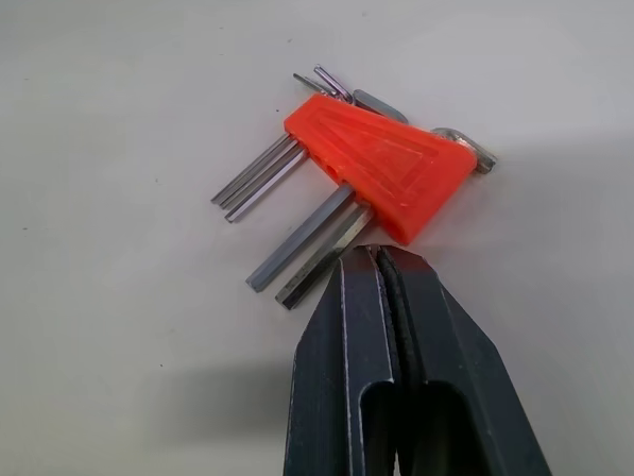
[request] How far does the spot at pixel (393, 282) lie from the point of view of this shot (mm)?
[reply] About 79 mm.
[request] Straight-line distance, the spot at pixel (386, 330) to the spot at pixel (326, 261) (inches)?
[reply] About 1.7 in.
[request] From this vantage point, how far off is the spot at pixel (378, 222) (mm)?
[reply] About 108 mm.
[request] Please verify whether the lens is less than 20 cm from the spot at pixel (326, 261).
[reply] Yes.
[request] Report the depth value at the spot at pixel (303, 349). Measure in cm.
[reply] About 6.5 cm.
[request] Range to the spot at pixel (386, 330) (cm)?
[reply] About 6.4 cm.
